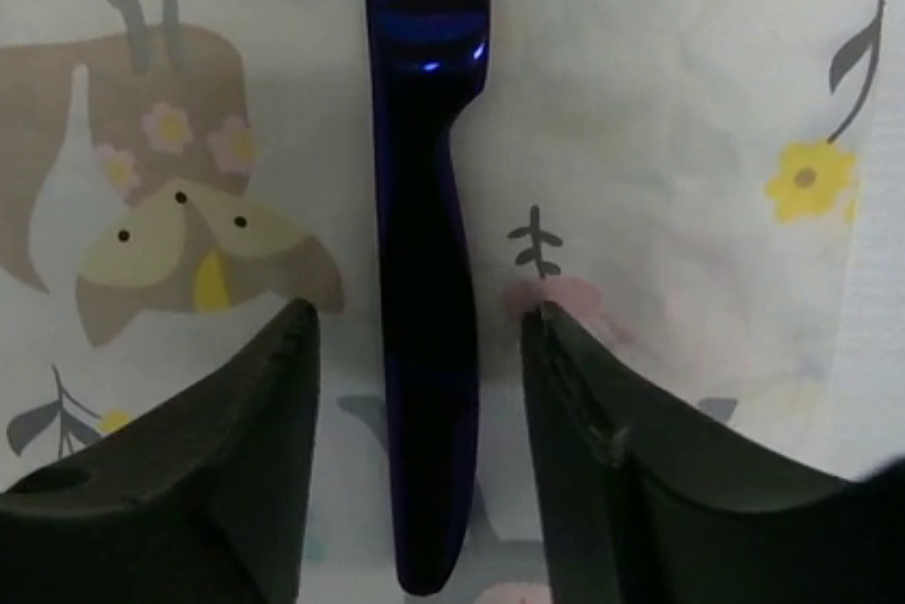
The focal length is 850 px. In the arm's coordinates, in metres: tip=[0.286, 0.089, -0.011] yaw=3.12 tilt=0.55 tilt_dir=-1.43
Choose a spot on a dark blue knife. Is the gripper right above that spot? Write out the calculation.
Dark blue knife: pixel (423, 96)
Spot straight below the gripper: (421, 321)
Offset right in the image ~ 0.001 m
Offset up in the image ~ 0.040 m
Image right, in the arm's axes = (cos(yaw), sin(yaw)) = (cos(3.12), sin(3.12)) = (-1.000, 0.022)
Image up, in the arm's axes = (-sin(yaw), cos(yaw)) = (-0.022, -1.000)
Move = offset right * image right + offset up * image up = 0.001 * (-1.000, 0.022) + 0.040 * (-0.022, -1.000) = (-0.002, -0.040) m
Goal = tip + move = (0.286, 0.089) + (-0.002, -0.040) = (0.284, 0.049) m
Distance to move = sqrt((-0.002)**2 + (-0.040)**2) = 0.040 m
Lined up (within 0.02 m)? 0.040 >= 0.02, so no
